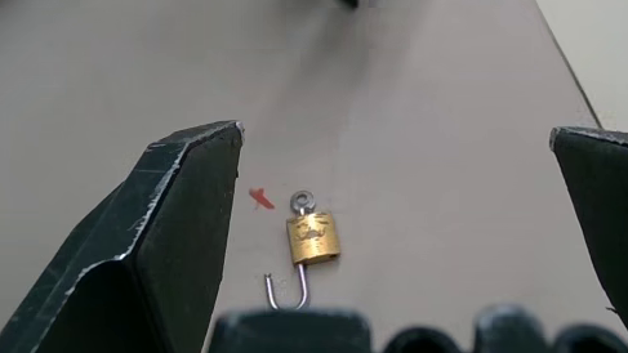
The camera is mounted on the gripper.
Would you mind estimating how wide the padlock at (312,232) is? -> Around 2.3 centimetres, I'd say.
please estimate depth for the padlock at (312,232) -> Close to 24.9 centimetres.
